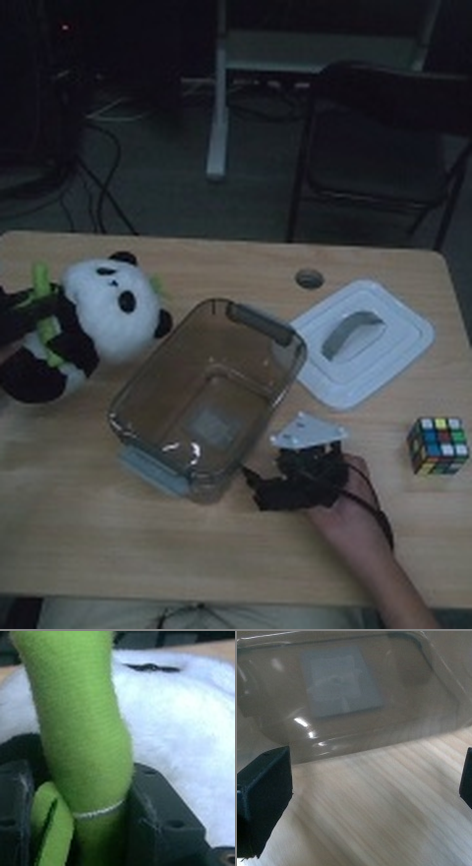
From this vantage point, how far off is the green bamboo stalk located at (79, 744)? Round it. Reply in plain English. -> Its depth is about 3 inches.
distance camera the spot at (56, 733)
Round it. Reply in plain English. -> The depth is 3 inches.
How far does the spot at (58, 761) lie from the point of view of this shot? Round it. Reply in plain English. -> Roughly 3 inches from the viewpoint.
How much distance separates the camera from the spot at (2, 849)? Round it. Reply in plain English. -> Looks like 3 inches.
Does the spot at (193, 738) or the spot at (81, 679) sit farther from the camera? Reply in plain English. -> That's the spot at (193, 738).
How far is the spot at (6, 803) from where the picture was taken? Round it. Reply in plain English. -> The depth is 3 inches.
The spot at (195, 859) is how far from the camera? Round it. Reply in plain English. -> That's 3 inches.
